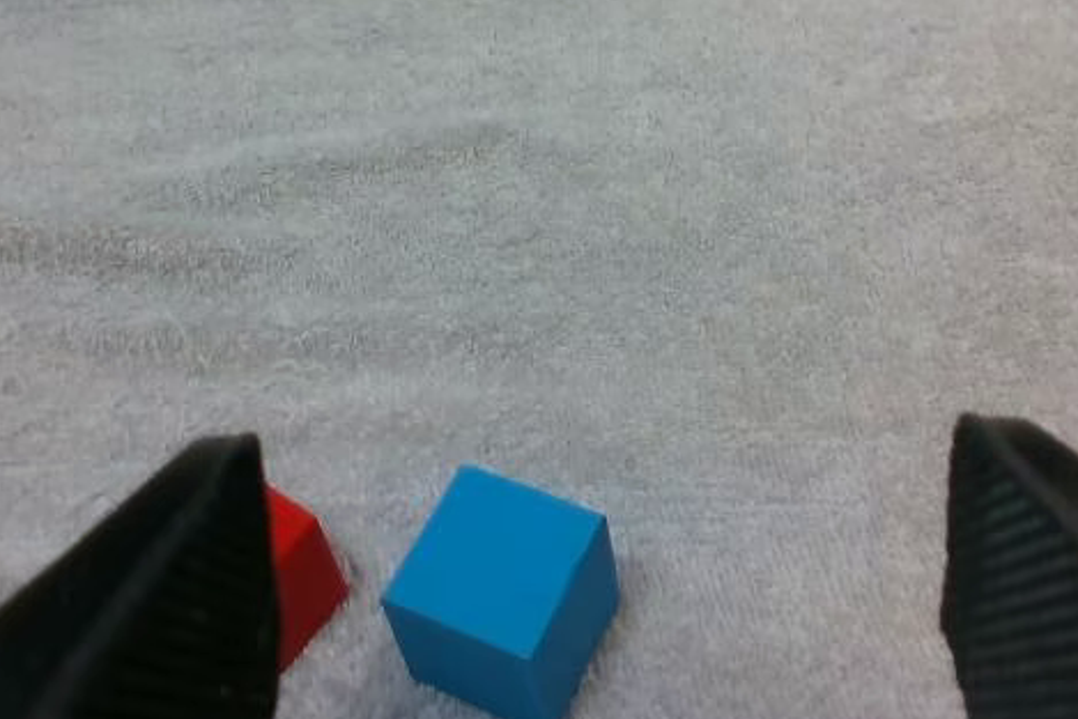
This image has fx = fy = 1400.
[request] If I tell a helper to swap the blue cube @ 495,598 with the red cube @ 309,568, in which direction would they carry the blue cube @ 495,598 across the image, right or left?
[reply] Left
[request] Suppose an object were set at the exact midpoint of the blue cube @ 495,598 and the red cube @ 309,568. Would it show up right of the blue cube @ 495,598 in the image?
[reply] No
